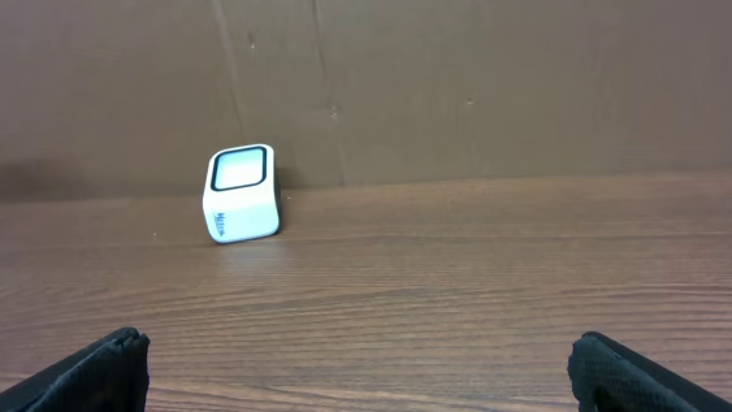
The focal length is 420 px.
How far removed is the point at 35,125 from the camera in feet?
2.40

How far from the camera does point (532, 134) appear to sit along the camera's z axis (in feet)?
1.88

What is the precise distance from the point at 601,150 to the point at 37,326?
69.9 centimetres

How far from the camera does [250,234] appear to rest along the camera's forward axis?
1.752 feet

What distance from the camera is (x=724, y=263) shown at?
380mm

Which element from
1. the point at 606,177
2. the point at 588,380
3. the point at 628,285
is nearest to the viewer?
the point at 588,380

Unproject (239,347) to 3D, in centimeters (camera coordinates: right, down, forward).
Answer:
(-10.9, 12.2, 36.8)

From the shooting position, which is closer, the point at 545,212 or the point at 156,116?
the point at 545,212

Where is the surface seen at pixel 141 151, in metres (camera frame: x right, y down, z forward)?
(-0.379, -0.092, 0.710)

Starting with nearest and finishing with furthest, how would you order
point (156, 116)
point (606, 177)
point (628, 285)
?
point (628, 285), point (606, 177), point (156, 116)

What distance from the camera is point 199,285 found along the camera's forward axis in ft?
1.52

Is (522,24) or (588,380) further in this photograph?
(522,24)

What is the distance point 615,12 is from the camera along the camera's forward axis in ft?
1.60

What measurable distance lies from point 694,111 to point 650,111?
51 mm

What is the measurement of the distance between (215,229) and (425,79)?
337 millimetres

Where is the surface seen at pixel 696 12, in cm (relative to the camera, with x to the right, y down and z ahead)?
(38.2, -22.4, 47.4)

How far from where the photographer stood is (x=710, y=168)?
1.799 feet

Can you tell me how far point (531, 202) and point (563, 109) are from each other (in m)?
0.13

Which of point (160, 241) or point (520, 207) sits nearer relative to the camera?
point (520, 207)

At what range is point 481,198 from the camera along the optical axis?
562 millimetres

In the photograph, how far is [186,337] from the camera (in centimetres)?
39.0

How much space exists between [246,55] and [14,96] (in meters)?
0.45

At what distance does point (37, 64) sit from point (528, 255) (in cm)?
79.2
